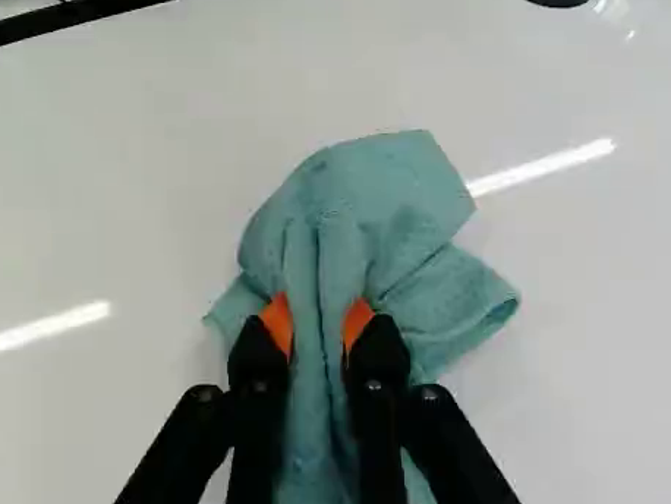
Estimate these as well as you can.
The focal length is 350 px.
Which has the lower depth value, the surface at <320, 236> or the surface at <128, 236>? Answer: The surface at <320, 236> is closer.
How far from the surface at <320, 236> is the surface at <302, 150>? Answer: The distance is about 0.128 meters.
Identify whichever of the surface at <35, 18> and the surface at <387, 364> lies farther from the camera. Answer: The surface at <35, 18>, I'd say.
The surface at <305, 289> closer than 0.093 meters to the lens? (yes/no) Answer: No.
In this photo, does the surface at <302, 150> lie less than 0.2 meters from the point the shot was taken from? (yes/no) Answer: No.
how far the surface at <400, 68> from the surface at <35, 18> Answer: Approximately 0.334 meters.
